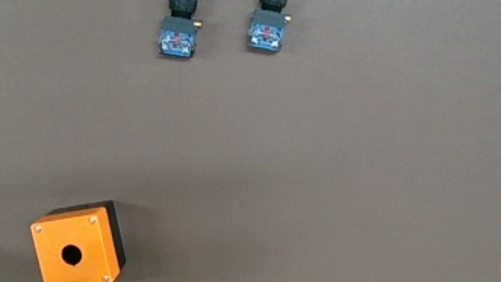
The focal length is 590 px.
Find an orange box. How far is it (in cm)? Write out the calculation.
Position in the image: (79, 250)
Endpoints: (37, 256), (121, 240)
Apparent size = √((121 − 37)² + (256 − 240)²) = 86 px
Physical size ≈ 8.6 cm
Depth = focal length × physical size / apparent size = 590 × 8.6 / 86 = 59.0 cm
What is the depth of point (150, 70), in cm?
63.5
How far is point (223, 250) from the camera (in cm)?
66.8
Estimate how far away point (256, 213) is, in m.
0.66
